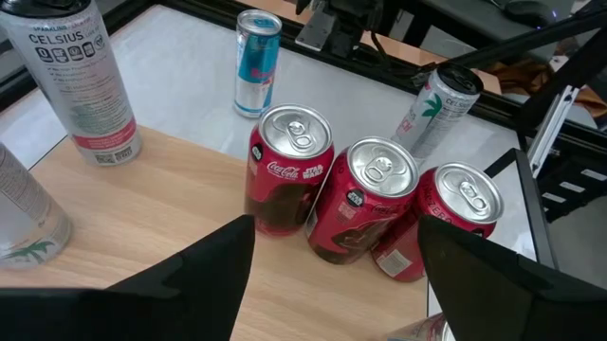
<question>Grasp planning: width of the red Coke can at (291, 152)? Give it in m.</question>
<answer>0.058 meters</answer>
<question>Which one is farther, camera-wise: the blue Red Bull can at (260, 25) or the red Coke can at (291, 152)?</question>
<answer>The blue Red Bull can</answer>
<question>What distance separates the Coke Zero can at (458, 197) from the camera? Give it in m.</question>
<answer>0.218 meters</answer>
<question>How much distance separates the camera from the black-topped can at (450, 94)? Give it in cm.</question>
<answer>32.8 centimeters</answer>
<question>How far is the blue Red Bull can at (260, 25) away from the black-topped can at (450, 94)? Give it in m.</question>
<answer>0.228 meters</answer>
